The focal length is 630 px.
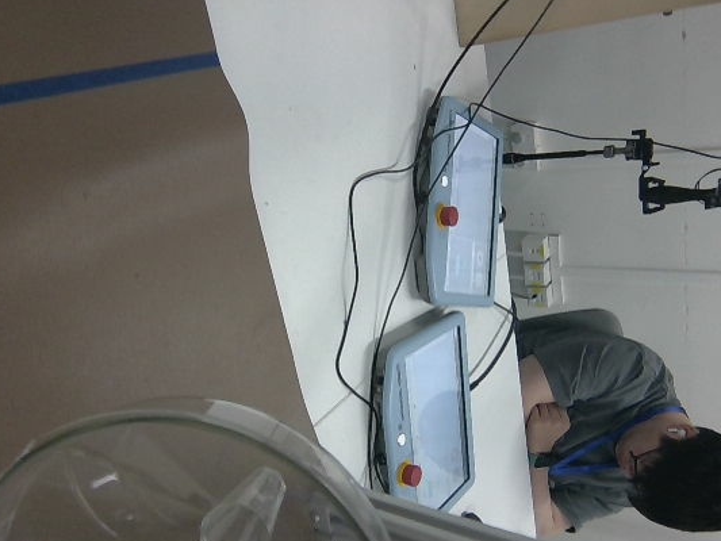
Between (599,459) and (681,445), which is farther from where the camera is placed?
(599,459)

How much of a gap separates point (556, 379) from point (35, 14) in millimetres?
1204

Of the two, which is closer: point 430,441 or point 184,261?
point 184,261

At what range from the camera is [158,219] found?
1.345ft

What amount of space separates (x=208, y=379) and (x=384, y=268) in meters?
0.42

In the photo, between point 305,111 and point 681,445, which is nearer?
point 305,111

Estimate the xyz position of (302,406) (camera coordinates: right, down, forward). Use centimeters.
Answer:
(-5.0, 11.7, 53.7)

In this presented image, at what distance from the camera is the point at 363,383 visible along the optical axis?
804 millimetres

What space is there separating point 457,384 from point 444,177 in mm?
317

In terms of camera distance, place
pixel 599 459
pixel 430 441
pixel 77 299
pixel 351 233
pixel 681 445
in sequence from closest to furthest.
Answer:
pixel 77 299, pixel 351 233, pixel 430 441, pixel 681 445, pixel 599 459

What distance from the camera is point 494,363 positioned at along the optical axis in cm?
113.3

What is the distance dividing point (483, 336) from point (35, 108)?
872mm

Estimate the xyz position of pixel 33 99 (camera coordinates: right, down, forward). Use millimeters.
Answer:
(-177, -93, 341)

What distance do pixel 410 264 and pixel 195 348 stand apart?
48.7 centimetres

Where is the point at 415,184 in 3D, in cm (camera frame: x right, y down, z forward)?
(7.7, -12.0, 88.3)

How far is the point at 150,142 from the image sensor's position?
0.40 m

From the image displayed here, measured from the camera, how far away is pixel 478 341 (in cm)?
107.4

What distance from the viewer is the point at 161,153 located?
41.0cm

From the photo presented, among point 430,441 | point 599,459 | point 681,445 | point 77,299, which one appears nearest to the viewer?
point 77,299

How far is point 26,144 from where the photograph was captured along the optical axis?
0.34 m

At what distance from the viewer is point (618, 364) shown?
1.32 meters

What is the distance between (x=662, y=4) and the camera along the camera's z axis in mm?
823

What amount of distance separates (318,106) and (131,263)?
376 millimetres
